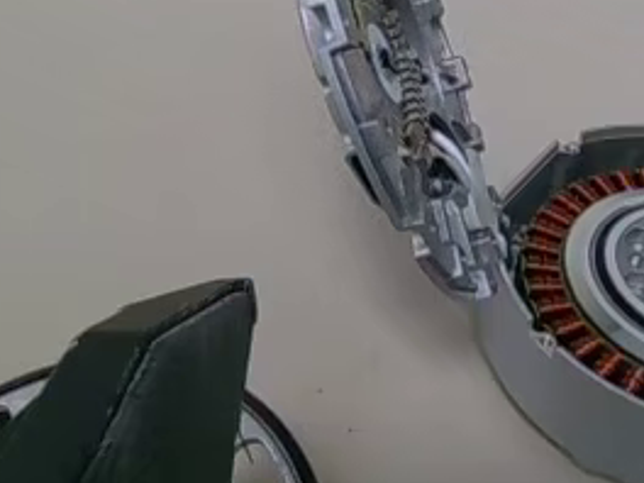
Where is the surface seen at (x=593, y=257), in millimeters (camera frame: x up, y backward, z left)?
(-3, -189, -54)

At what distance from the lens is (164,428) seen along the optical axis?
80 millimetres

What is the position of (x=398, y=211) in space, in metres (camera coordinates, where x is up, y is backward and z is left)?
(0.004, -0.140, -0.011)

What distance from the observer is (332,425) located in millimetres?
181

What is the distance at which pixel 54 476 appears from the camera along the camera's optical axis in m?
0.067

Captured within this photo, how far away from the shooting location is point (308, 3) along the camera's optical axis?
129 millimetres

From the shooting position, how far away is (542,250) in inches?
7.51

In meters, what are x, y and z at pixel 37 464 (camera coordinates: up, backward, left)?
(-0.015, -0.068, 0.019)

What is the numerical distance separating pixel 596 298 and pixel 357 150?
0.071 m

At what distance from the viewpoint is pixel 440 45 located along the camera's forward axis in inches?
7.36

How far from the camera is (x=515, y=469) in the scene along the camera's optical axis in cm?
17.8

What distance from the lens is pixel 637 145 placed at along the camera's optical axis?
0.698 ft

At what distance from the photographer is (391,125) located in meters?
0.147
